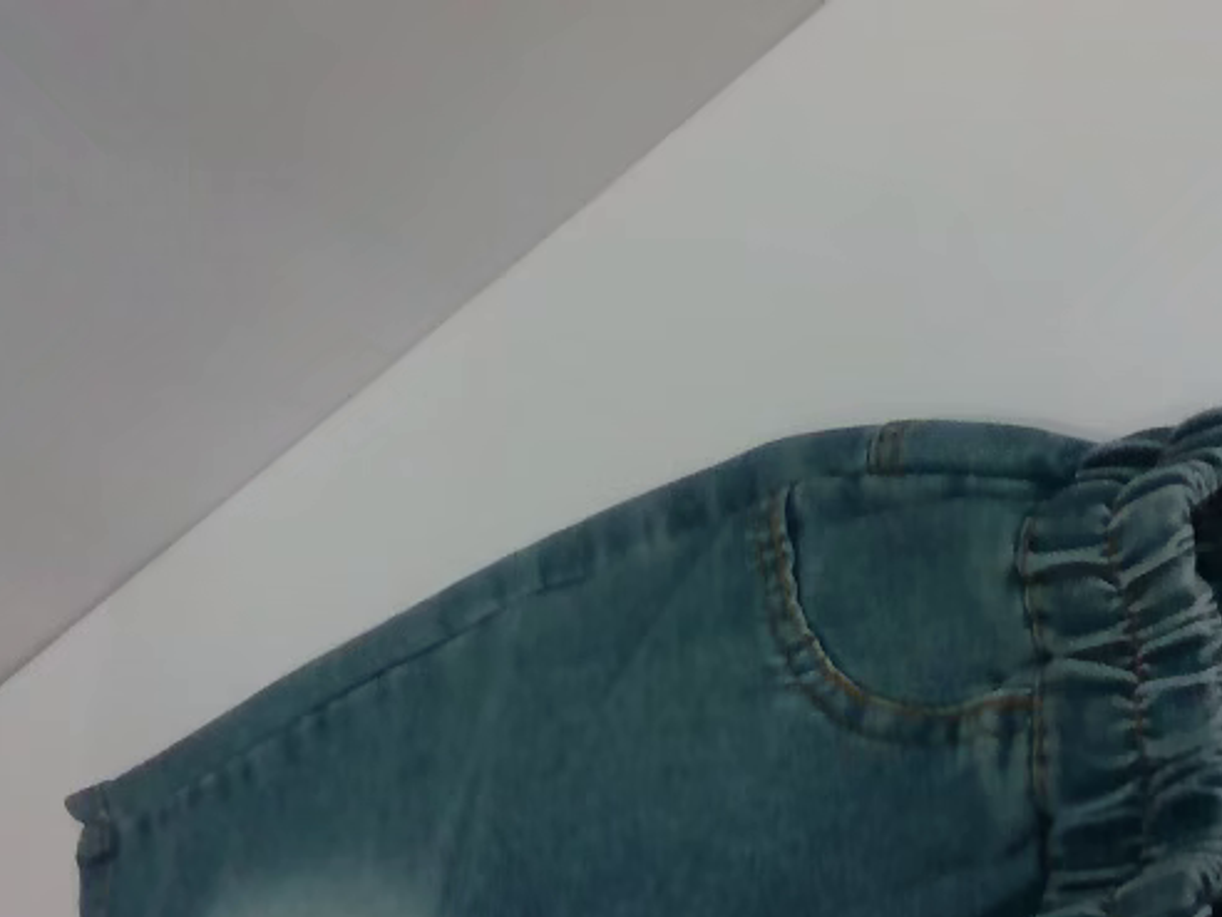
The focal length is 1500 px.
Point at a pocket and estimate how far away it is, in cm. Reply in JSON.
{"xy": [890, 585], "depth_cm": 36.8}
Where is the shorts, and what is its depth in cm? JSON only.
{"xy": [875, 813], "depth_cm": 35.3}
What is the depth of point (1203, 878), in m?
0.28
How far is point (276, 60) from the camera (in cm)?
43.5
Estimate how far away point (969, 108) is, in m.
0.41
